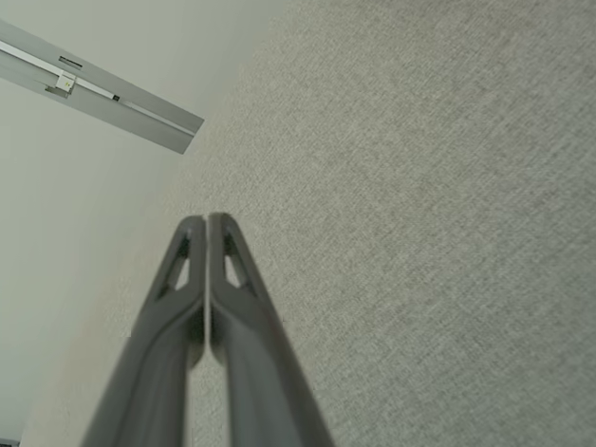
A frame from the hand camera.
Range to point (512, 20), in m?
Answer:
About 0.196 m.
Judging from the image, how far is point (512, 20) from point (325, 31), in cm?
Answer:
About 12.8 cm.
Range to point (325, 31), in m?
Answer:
About 0.300 m.
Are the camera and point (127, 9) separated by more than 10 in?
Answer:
Yes.
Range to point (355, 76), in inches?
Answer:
About 10.2 in.
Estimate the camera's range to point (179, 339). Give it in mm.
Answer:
About 72 mm.
